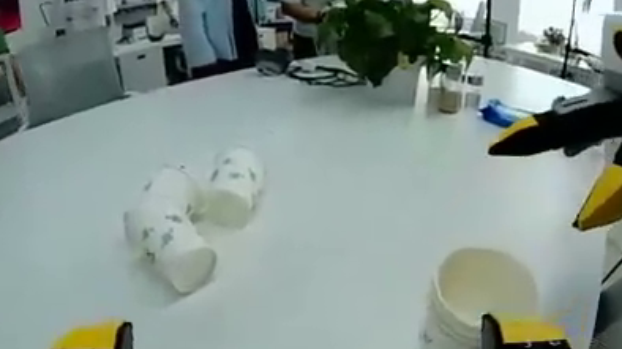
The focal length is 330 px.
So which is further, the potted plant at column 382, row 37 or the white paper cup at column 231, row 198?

potted plant

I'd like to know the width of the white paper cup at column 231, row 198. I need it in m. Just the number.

0.061

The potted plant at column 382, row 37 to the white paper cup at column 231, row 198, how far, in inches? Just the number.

20.4

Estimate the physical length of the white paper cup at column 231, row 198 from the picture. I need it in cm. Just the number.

9.9

